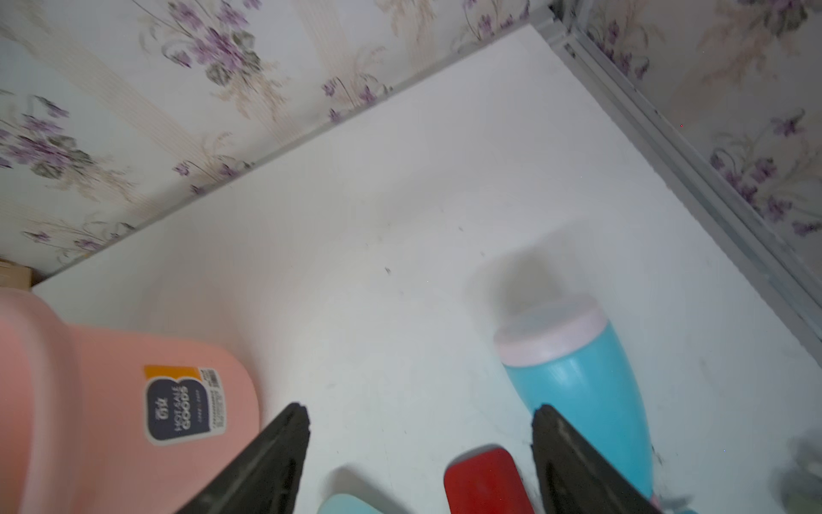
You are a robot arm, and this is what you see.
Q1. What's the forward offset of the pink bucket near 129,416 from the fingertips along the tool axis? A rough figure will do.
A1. Approximately 2 inches

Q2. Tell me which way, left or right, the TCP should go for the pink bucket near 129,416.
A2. Left

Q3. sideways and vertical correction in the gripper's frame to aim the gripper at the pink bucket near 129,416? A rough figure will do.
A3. Left 7 inches; down 3 inches

